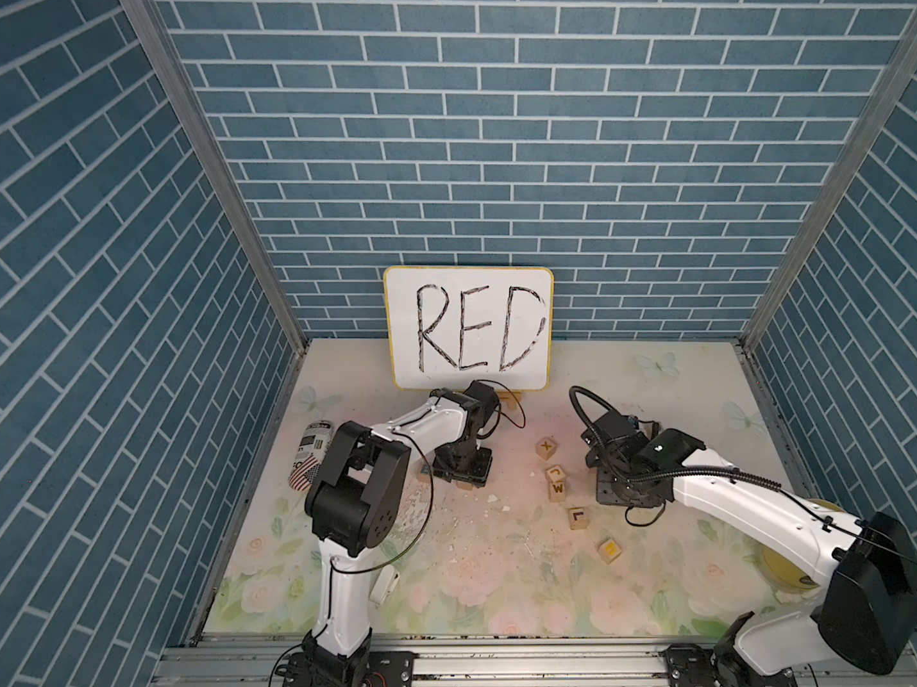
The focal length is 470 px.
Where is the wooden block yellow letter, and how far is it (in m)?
(610, 549), 0.860 m
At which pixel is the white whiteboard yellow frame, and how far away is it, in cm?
(451, 329), 101.1 cm
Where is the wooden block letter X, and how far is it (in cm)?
(545, 448), 99.8 cm
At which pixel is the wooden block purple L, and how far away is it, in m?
(578, 518), 0.902 m
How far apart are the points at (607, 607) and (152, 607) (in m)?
0.747
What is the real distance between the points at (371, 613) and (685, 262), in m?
0.975
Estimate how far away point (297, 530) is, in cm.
91.0
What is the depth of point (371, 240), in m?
1.044
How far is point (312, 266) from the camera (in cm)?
109.3
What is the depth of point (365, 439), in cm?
57.8
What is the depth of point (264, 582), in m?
0.849
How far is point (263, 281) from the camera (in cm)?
109.4
